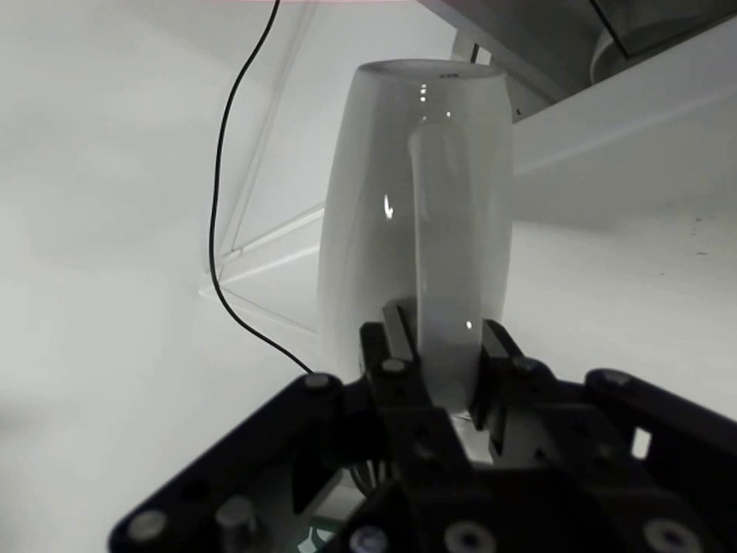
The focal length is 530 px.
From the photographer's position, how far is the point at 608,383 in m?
0.126

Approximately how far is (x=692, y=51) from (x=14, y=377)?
0.857 meters

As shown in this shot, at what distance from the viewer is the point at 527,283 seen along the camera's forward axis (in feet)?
1.389

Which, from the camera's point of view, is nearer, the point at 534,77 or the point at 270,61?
the point at 534,77

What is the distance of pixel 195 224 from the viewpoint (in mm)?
871

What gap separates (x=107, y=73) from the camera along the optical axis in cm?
81.7

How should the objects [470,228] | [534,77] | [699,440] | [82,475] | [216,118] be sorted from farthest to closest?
[216,118]
[82,475]
[534,77]
[470,228]
[699,440]

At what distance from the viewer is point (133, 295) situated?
81.7 cm

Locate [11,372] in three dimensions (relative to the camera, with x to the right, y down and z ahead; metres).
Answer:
(-0.522, 0.141, 0.729)

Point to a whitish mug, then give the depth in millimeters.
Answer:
(361, 222), 171 millimeters

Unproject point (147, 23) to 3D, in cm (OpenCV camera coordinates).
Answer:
(-37.1, -42.4, 85.3)

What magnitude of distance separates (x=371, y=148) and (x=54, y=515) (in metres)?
0.844

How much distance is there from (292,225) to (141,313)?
1.293ft

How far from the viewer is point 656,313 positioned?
16.13 inches

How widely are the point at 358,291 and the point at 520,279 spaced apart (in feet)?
0.871

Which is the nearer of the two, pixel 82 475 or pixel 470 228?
pixel 470 228

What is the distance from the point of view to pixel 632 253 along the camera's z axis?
12.89 inches

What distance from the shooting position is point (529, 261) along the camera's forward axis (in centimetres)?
38.1
